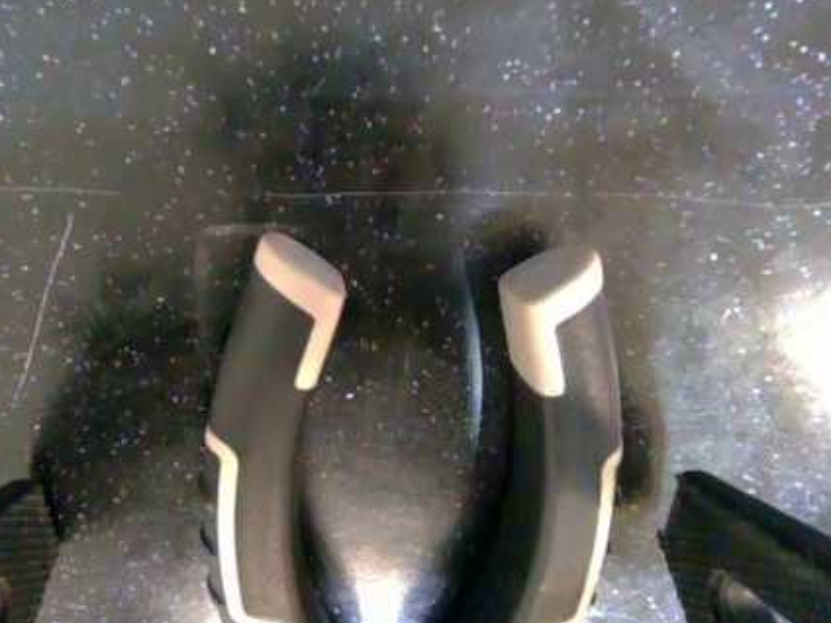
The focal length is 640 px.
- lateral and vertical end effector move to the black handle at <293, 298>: left by 0.6 cm and up by 4.0 cm
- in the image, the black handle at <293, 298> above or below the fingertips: above
